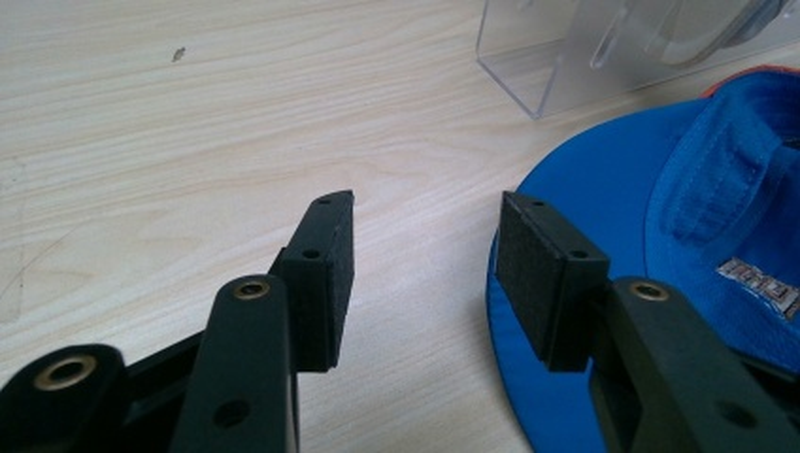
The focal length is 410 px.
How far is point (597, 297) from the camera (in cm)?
7.8
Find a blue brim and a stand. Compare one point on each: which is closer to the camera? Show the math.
Blue brim: at (642, 178), depth ≈ 15.6 cm
Stand: at (585, 48), depth ≈ 19.7 cm
Compare the depths: 15.6 < 19.7
Answer: blue brim
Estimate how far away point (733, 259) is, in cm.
16.5
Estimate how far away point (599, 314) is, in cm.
7.5
